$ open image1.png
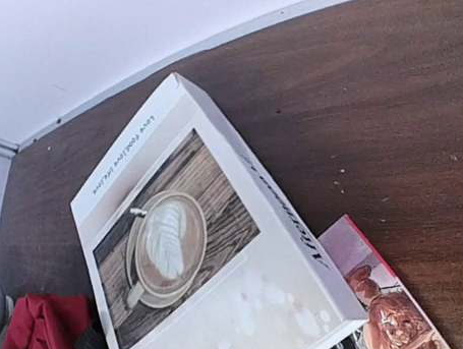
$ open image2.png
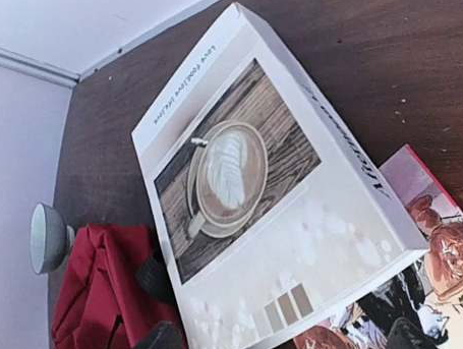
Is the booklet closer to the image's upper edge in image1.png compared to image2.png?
No.

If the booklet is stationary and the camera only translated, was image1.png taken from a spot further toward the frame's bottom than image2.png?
No.

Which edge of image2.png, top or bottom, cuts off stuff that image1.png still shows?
Top.

